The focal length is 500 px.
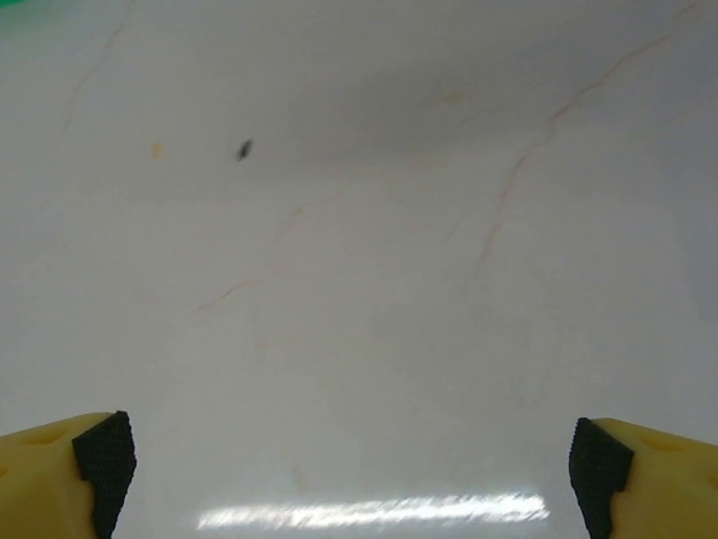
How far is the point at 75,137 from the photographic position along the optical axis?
0.30 meters

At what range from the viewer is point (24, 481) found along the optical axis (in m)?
0.07

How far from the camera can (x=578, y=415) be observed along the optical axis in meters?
0.24

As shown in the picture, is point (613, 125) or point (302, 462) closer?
point (613, 125)

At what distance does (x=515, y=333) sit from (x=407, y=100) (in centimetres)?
13.2

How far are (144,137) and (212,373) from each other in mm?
147

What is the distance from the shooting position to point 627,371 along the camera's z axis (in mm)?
237

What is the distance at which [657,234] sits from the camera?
0.24m

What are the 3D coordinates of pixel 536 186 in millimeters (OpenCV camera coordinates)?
(88, -41, 247)

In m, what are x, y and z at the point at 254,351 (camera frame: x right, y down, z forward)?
(-0.058, 0.045, 0.276)

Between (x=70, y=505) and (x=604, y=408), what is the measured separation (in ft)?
0.76

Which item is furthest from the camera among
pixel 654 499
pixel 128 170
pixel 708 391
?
pixel 128 170

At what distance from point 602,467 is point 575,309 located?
16.9cm

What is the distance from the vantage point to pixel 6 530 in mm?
61

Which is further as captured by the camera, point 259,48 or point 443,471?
point 259,48

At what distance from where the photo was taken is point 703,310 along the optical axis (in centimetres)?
23.2

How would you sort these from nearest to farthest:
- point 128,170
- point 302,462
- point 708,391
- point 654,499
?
point 654,499
point 708,391
point 302,462
point 128,170

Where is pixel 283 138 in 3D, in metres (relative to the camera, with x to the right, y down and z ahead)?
(-0.042, -0.073, 0.275)

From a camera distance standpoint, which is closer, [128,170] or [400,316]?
[400,316]

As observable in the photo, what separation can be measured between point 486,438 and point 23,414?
28.2 centimetres

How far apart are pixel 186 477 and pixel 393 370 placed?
137 mm

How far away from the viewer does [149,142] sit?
0.29 metres

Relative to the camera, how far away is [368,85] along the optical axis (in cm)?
26.6
